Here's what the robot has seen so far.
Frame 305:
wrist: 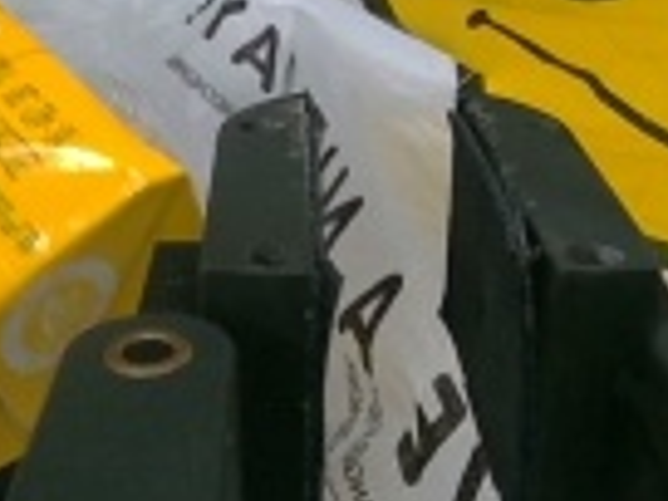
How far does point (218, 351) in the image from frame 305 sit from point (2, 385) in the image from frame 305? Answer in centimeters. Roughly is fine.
5 centimetres
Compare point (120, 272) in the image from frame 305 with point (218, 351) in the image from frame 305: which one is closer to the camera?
point (218, 351) in the image from frame 305
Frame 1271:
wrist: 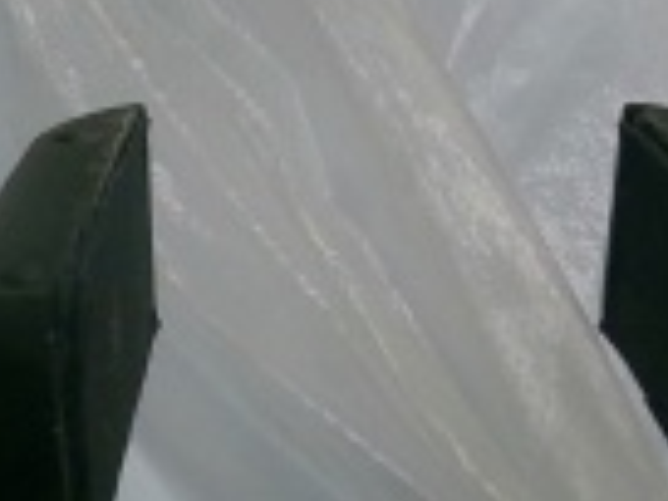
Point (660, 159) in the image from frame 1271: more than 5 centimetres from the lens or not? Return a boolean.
true
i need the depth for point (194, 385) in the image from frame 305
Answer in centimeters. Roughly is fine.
7 centimetres
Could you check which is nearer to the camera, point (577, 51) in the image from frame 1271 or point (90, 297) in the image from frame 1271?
point (90, 297) in the image from frame 1271
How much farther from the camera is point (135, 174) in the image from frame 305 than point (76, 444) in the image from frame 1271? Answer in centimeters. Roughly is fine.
4 centimetres
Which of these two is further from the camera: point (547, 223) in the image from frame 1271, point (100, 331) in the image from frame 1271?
point (547, 223) in the image from frame 1271
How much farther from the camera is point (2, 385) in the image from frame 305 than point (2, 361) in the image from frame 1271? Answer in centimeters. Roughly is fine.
4 centimetres
